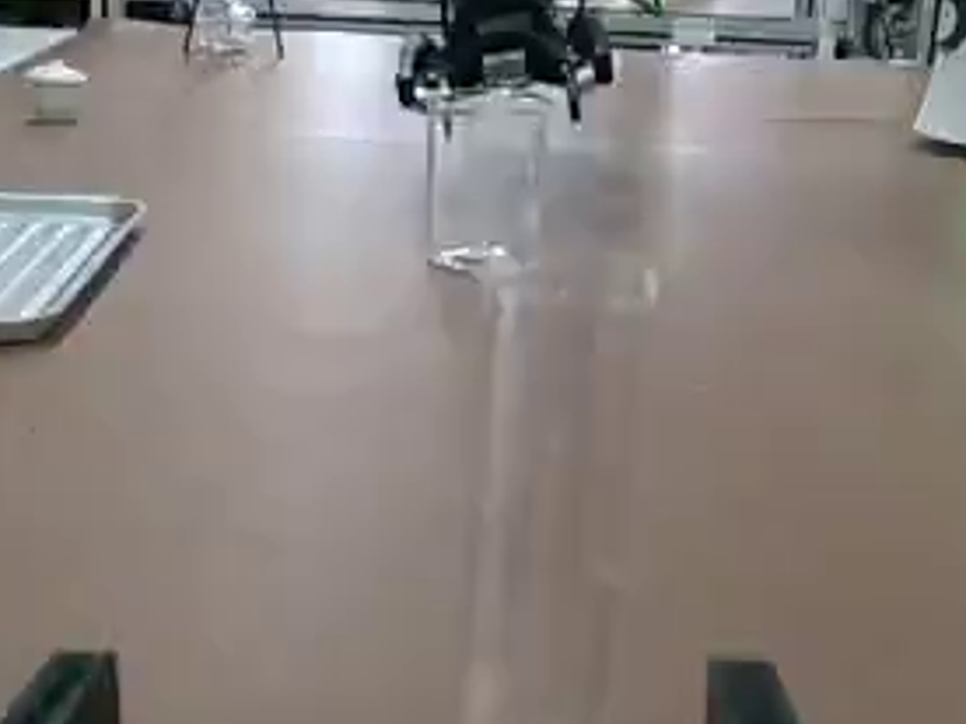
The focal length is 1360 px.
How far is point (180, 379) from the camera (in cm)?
60.0
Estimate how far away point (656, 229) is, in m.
0.908
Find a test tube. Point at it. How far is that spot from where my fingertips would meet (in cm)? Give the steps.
Where the fingertips would meet: pixel (417, 701), depth ≈ 15.6 cm
Test tube: pixel (565, 320), depth ≈ 13.9 cm
Ahead = object depth − fingertip depth = 13.9 − 15.6 = -1.7 cm
Right of the fingertips ≈ 1.6 cm
Down from the fingertips ≈ -4.5 cm
Distance = √(ahead² + right² + down²) = √((-1.7)² + 1.6² + (-4.5)²) = 5.1 cm
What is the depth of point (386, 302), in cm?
72.4
